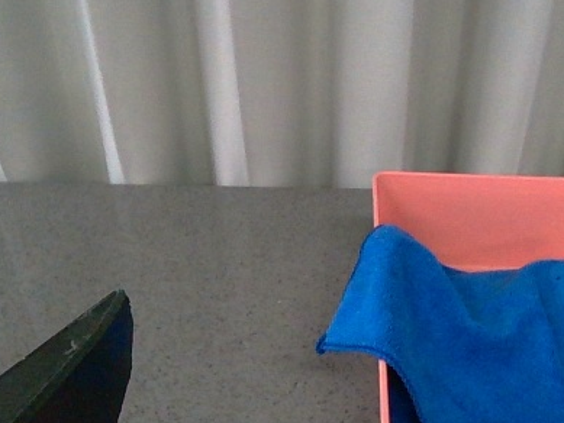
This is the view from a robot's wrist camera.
Point to the salmon-pink bin, then give the depth in mm. Write "absent" for anything that's not in the picture.

[532, 215], 548 millimeters

How far back from the lens is the blue towel near [489, 370]? Use a full sentence. Write "absent" for anything that's not in the picture.

The photo places the blue towel near [489, 370] at a depth of 388 millimeters.

